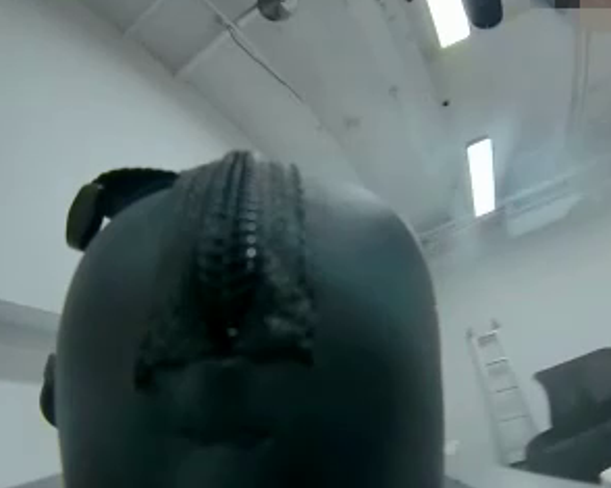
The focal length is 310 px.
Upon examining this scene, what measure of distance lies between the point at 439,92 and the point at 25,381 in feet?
10.26

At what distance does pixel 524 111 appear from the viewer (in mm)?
2732

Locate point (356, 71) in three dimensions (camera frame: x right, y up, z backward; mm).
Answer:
(376, 1269, -2224)

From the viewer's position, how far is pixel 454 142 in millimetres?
2985

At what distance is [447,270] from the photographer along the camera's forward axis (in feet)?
15.35

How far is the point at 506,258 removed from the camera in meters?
4.21

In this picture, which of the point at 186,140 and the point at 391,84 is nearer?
the point at 186,140

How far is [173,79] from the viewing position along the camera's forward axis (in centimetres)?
181.1

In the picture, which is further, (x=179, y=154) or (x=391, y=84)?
(x=391, y=84)

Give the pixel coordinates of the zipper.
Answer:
(237, 262)

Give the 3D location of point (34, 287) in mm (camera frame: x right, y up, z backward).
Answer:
(-685, -85, -632)

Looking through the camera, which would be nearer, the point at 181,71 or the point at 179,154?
the point at 179,154

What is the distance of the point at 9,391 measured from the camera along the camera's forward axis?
1.791ft

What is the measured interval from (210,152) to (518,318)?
14.028 feet

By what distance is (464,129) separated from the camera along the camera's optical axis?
2.86 m

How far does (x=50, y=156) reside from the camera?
84.2cm

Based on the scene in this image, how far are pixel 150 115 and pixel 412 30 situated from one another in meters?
1.81

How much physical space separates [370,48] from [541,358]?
4.05 meters
